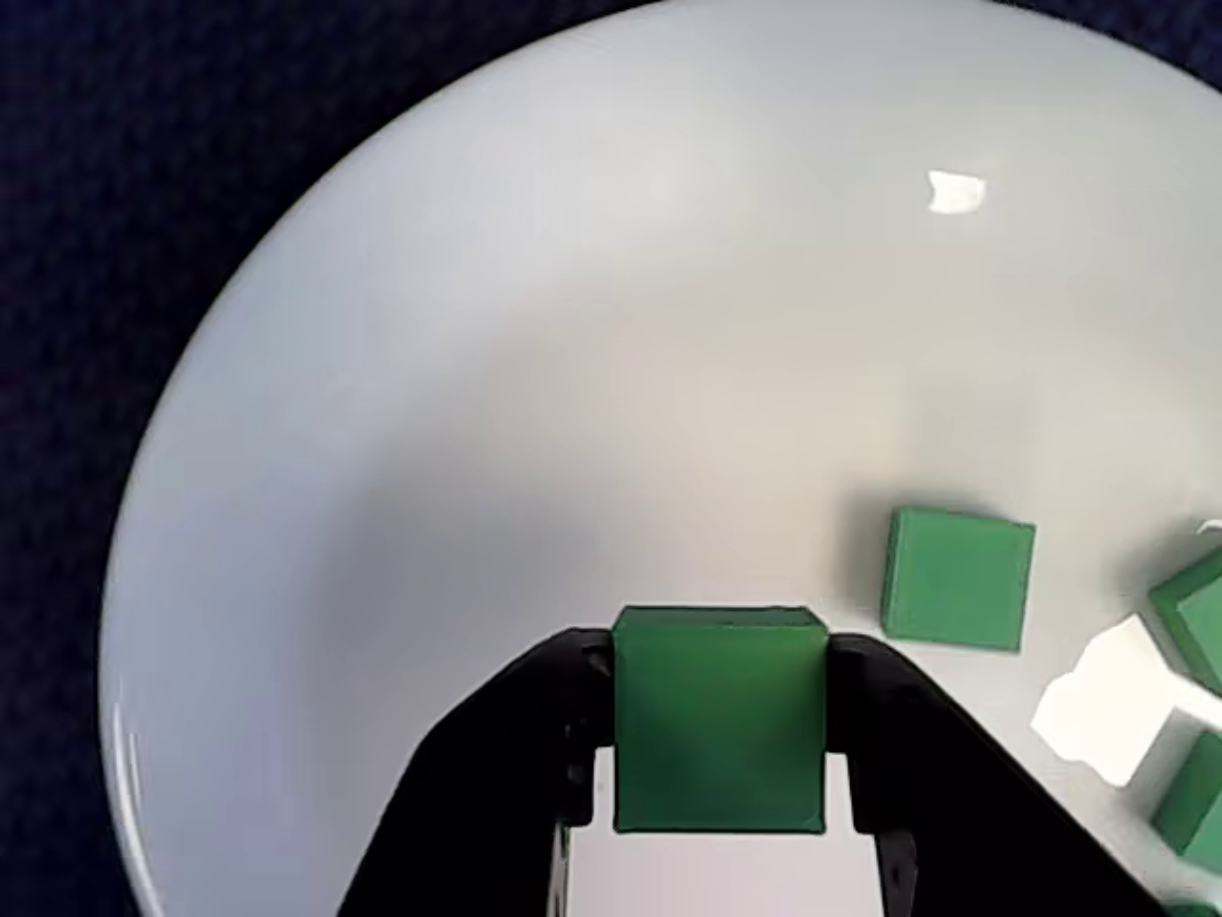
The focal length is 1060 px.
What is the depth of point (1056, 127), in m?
0.166
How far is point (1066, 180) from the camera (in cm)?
17.3
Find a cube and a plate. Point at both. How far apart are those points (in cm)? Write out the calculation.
Cube: pixel (957, 568), depth: about 16.8 cm
Plate: pixel (707, 285), depth: about 18.1 cm
Gap in the image plane: about 6.3 cm
Depth gap = 18.1 - 16.8 = 1.3 cm
Straight-line distance = sqrt(gap in the image plane^2 + depth gap^2) = sqrt(6.3^2 + 1.3^2) = 6.4 cm
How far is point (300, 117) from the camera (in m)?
0.174
